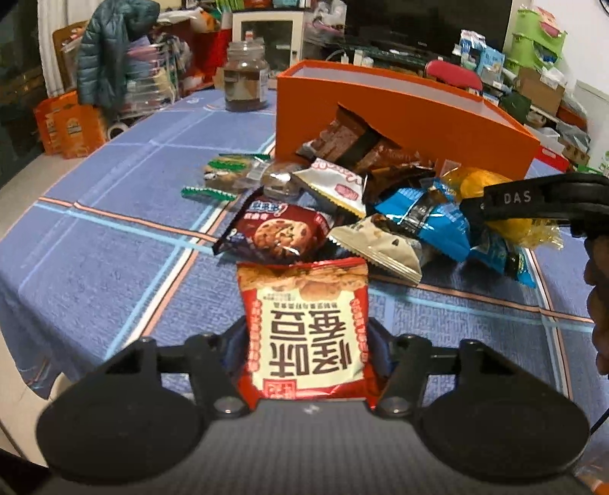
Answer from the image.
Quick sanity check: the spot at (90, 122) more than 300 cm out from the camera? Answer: nope
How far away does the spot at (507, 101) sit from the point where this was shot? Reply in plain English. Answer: That's 114.0 cm.
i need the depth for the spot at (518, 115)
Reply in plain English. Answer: About 112.5 cm.
